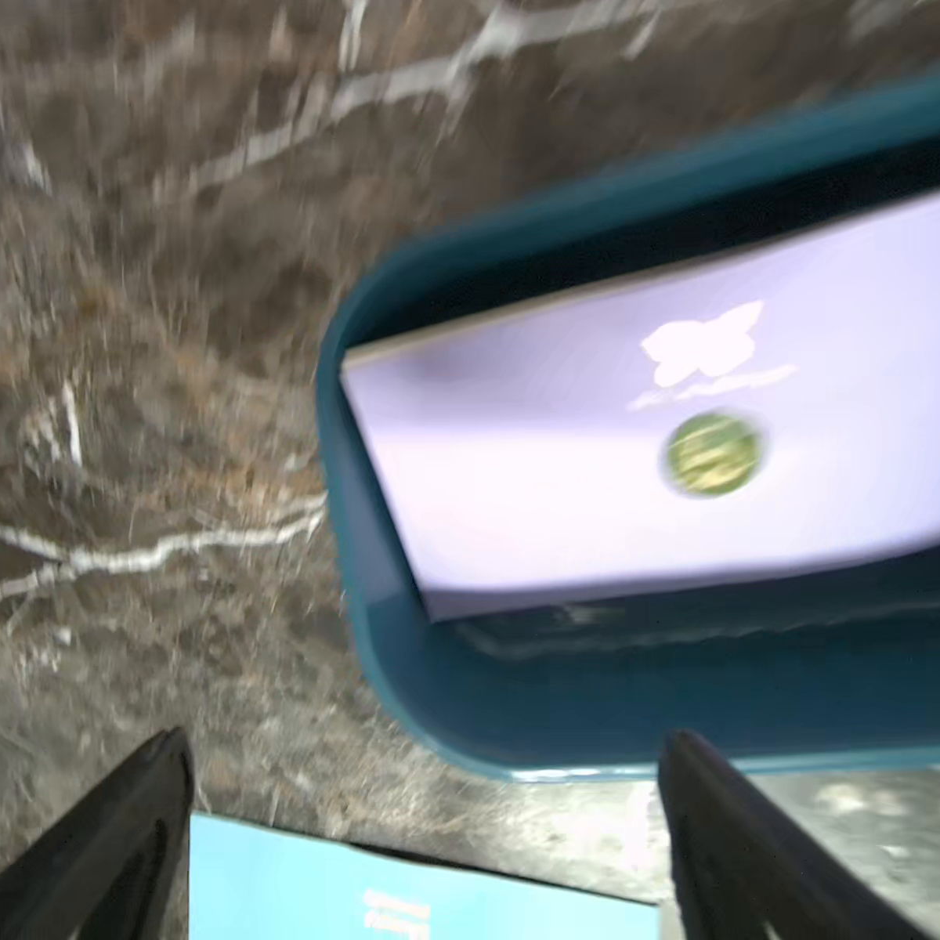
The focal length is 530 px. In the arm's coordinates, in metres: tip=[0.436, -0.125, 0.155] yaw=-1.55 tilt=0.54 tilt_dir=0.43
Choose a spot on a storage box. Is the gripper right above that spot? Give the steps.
Storage box: pixel (730, 691)
Where the gripper would land: (483, 595)
Offset right in the image: about 0.087 m
Offset up in the image: about -0.022 m
Image right, in the arm's axes = (cos(yaw), sin(yaw)) = (cos(-1.55), sin(-1.55)) = (0.021, -1.000)
Image up, in the arm's axes = (-sin(yaw), cos(yaw)) = (1.000, 0.021)
Move = offset right * image right + offset up * image up = 0.087 * (0.021, -1.000) + (-0.022) * (1.000, 0.021) = (-0.020, -0.087) m
New position = tip + move = (0.436, -0.125) + (-0.020, -0.087) = (0.416, -0.212) m
Length of the move = sqrt((-0.020)^2 + (-0.087)^2) = 0.089 m
Lined up (within 0.02 m)? 0.089 >= 0.02, so no
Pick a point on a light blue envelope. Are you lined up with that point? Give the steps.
Light blue envelope: pixel (308, 878)
Where the gripper would land: (483, 595)
Offset right in the image: about -0.085 m
Offset up in the image: about -0.133 m
Image right, in the arm's axes = (cos(yaw), sin(yaw)) = (cos(-1.55), sin(-1.55)) = (0.021, -1.000)
Image up, in the arm's axes = (-sin(yaw), cos(yaw)) = (1.000, 0.021)
Move = offset right * image right + offset up * image up = -0.085 * (0.021, -1.000) + (-0.133) * (1.000, 0.021) = (-0.135, 0.082) m
New position = tip + move = (0.436, -0.125) + (-0.135, 0.082) = (0.301, -0.043) m
Length of the move = sqrt((-0.135)^2 + 0.082^2) = 0.158 m
Lined up (within 0.02 m)? 0.158 >= 0.02, so no
